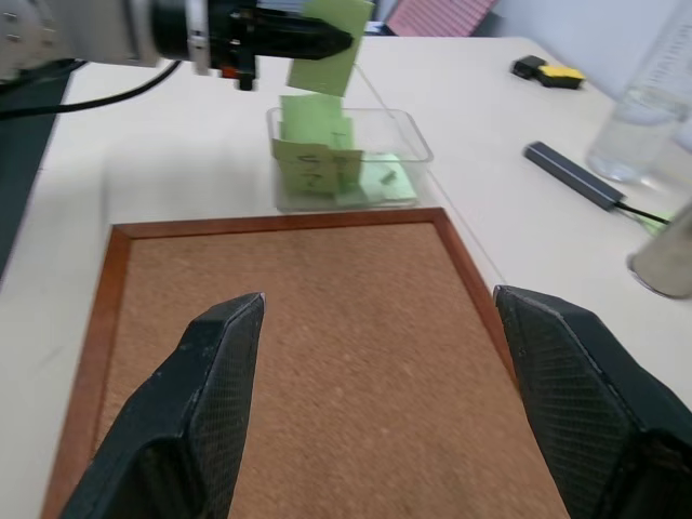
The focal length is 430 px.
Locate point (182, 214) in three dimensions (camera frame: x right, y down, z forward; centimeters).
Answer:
(-14.1, -4.2, 37.2)

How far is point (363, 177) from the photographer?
0.39 m

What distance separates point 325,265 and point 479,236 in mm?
149

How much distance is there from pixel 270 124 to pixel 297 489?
0.31m

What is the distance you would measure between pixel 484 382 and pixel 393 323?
7.3cm

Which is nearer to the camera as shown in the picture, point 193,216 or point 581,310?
point 581,310

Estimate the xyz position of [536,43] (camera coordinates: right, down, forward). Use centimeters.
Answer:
(35.6, -40.1, 77.1)

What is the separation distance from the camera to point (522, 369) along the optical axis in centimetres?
9.0

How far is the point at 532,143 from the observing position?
494 millimetres

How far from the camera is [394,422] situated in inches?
10.12

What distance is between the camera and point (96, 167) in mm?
408

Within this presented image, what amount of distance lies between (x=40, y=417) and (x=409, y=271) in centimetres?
26.3

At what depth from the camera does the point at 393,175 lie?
393mm

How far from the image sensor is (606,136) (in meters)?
0.48

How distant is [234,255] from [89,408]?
0.14 meters

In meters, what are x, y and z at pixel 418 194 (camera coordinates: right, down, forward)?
(0.076, -0.067, 0.422)

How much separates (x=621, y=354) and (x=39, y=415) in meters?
0.29

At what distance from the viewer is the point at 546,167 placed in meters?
0.48

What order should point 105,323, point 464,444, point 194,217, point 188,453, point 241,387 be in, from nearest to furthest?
point 188,453 → point 241,387 → point 464,444 → point 105,323 → point 194,217

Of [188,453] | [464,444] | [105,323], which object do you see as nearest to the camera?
[188,453]

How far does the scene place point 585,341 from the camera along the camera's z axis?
70 millimetres

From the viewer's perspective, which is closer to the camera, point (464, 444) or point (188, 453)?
point (188, 453)
